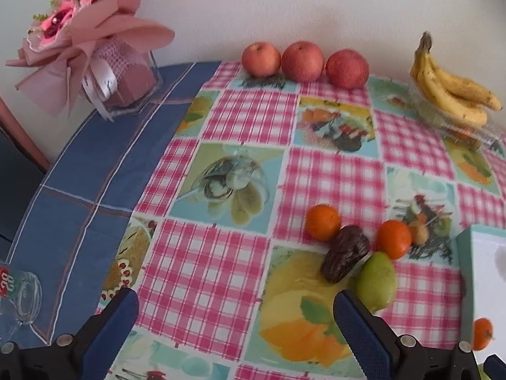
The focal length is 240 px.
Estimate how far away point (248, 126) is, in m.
0.31
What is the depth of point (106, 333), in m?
0.07
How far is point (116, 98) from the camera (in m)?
0.36
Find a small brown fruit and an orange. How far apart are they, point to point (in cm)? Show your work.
Small brown fruit: at (419, 231), depth ~ 18.8 cm
Orange: at (322, 222), depth ~ 20.5 cm
Offset across the image ~ 10.9 cm
Depth offset = 20.5 - 18.8 = 1.7 cm
Straight-line distance = sqrt(offset across the image**2 + depth offset**2) = sqrt(10.9**2 + 1.7**2) = 11.0 cm
